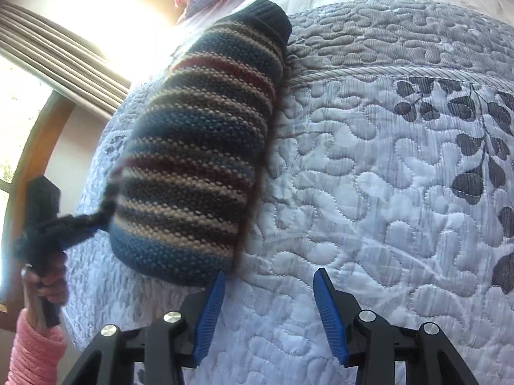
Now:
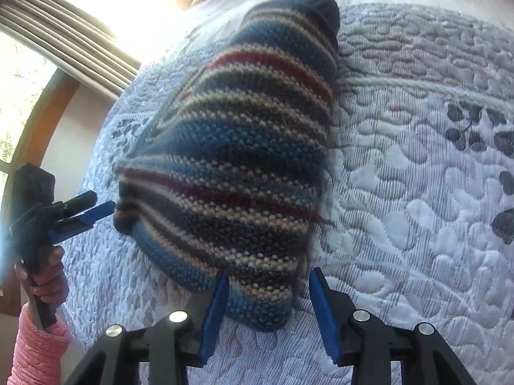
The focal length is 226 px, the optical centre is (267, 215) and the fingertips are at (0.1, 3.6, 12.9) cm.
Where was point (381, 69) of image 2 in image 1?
[334, 62]
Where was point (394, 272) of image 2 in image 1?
[347, 242]
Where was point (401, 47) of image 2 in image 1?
[353, 40]
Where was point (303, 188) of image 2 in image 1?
[244, 164]
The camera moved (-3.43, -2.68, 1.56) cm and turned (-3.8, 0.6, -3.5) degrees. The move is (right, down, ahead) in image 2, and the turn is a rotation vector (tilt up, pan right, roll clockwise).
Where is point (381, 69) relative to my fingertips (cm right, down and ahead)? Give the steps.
Match in image 1: (334, 62)
Lens distortion: too large to triangulate
Depth ≈ 16.9 cm
Right of the camera ≈ 11.4 cm
Down from the camera ≈ -14.6 cm
From the fingertips = (right, down, depth) − fingertips = (11.4, -14.6, 16.9) − (0.1, 3.6, 12.9) = (11.3, -18.2, 4.0) cm
Between the fingers? no
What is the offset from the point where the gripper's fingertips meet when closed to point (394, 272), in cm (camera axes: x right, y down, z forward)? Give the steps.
Match in image 1: (347, 242)
Lens distortion: too large to triangulate
Depth ≈ 13.1 cm
Right of the camera ≈ 8.6 cm
Down from the camera ≈ 3.9 cm
From the fingertips = (right, down, depth) − fingertips = (8.6, 3.9, 13.1) − (0.1, 3.6, 12.9) = (8.5, 0.3, 0.2) cm
Between the fingers? no
